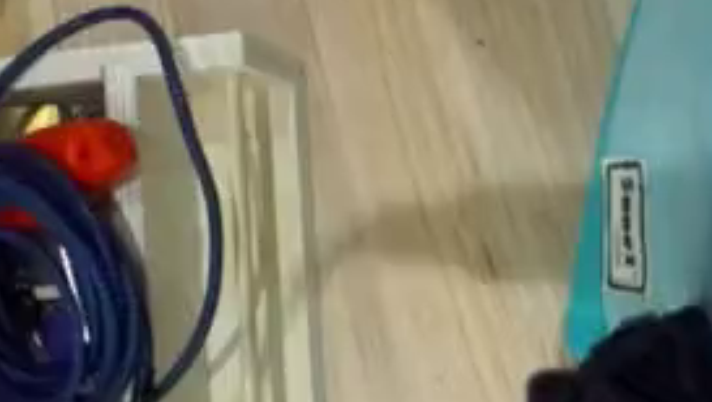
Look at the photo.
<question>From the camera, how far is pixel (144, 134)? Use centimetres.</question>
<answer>28.2 centimetres.</answer>
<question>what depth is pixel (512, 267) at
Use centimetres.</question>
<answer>28.4 centimetres.</answer>
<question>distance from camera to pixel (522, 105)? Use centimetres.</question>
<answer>28.5 centimetres.</answer>
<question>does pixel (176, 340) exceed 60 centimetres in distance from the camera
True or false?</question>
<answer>False.</answer>
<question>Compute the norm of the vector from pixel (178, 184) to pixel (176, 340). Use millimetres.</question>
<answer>45 millimetres.</answer>
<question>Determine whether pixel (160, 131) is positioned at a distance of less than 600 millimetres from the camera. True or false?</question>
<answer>True.</answer>
